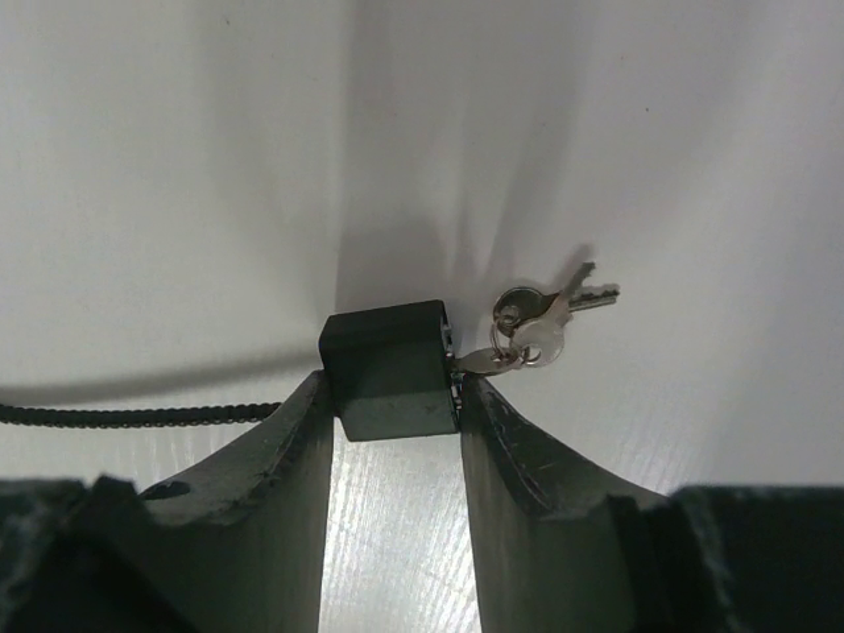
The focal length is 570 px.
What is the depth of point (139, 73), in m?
0.134
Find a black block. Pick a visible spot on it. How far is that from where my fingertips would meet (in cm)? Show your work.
Where the fingertips would meet: at (397, 385), depth: about 14.9 cm
Black block: at (385, 346), depth: about 13.8 cm
Ahead = object depth - fingertip depth = 13.8 - 14.9 = -1.1 cm
Right of the fingertips: about -0.3 cm
Down from the fingertips: about -1.1 cm
Distance = sqrt(ahead^2 + right^2 + down^2) = sqrt((-1.1)^2 + (-0.3)^2 + (-1.1)^2) = 1.6 cm
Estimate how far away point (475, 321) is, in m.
0.155
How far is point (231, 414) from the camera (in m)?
0.174
